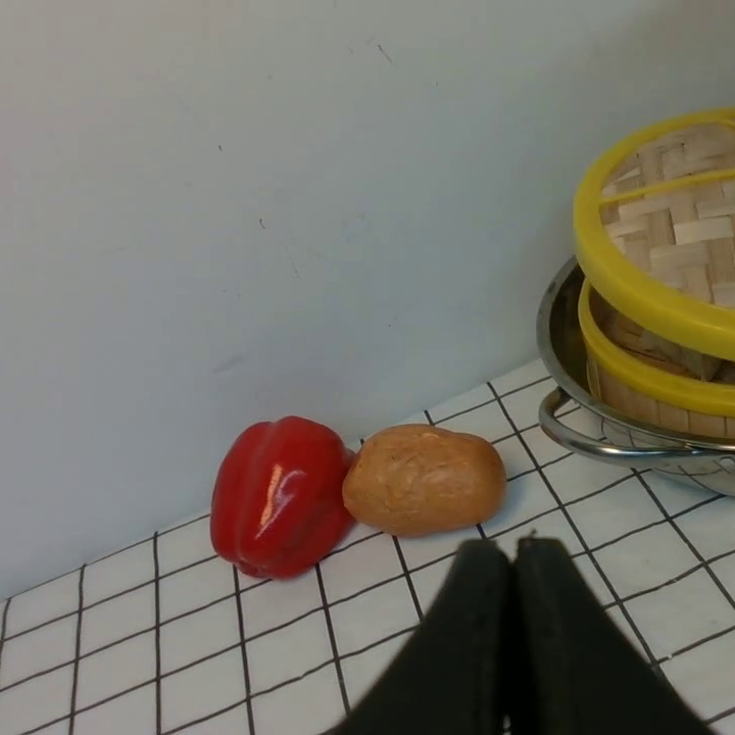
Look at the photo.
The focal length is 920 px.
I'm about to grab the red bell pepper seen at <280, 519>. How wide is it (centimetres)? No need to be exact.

8 cm

